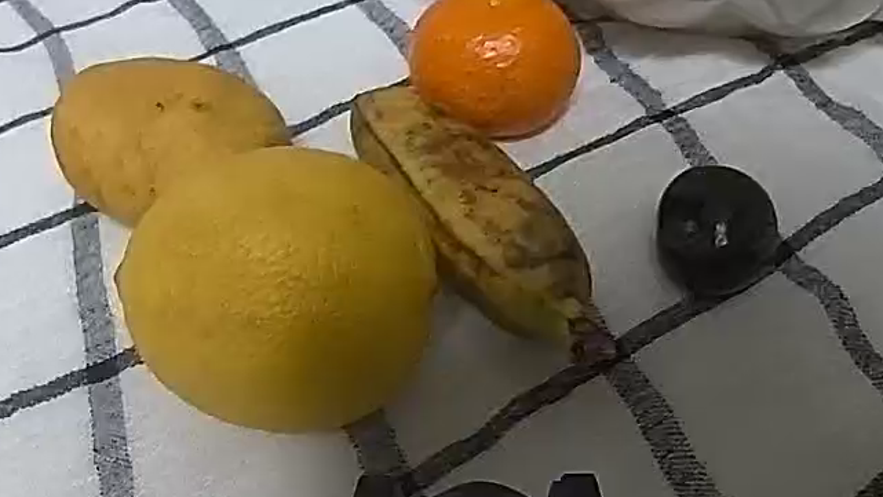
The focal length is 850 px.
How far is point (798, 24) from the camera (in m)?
0.231
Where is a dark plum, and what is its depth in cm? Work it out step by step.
Pixel: (715, 233)
Endpoints: (718, 164), (718, 299)
Size in the image = 299 - 164 = 135 px
Physical size ≈ 3.0 cm
Depth = focal length * physical size / size in the image = 850 * 3.0 / 135 = 18.9 cm
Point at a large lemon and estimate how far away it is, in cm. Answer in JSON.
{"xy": [278, 288], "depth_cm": 13.8}
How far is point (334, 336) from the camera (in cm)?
14.2
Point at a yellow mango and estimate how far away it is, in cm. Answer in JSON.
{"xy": [161, 132], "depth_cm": 19.5}
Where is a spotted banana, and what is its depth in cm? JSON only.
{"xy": [478, 212], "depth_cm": 17.8}
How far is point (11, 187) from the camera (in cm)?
23.8
